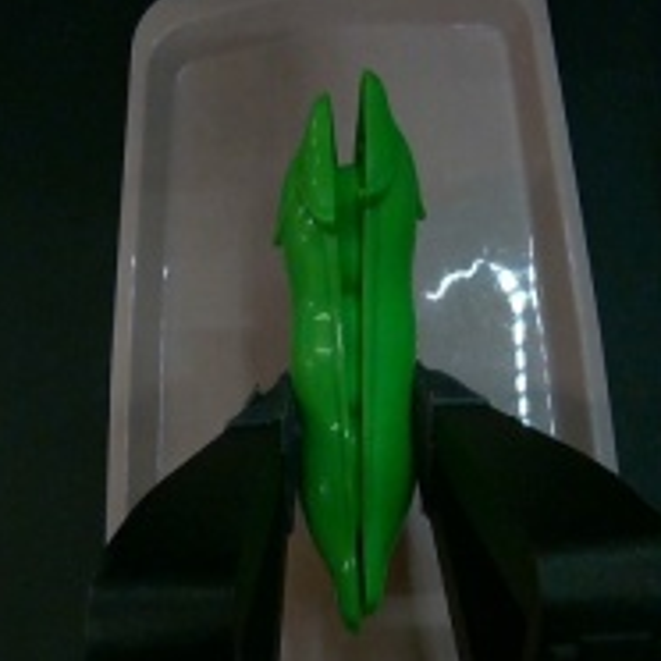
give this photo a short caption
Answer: gripper holding a green pea pod toy
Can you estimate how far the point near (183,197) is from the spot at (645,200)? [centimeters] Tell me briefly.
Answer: 14.4 centimetres or so.
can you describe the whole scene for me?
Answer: two dark gripper fingers reach in from the bottom and hold a shiny, bright green plastic object that looks like a pea pod. behind it is a pale rectangular tray with rounded corners and some light reflecting off its right side. the surroundings are dark.
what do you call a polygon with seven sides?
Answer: a heptagon
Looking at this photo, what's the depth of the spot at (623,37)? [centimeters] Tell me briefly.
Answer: Looks like 18.3 centimetres.
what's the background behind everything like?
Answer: it's a very dark, plain surface with a pale, shallow tray on it.
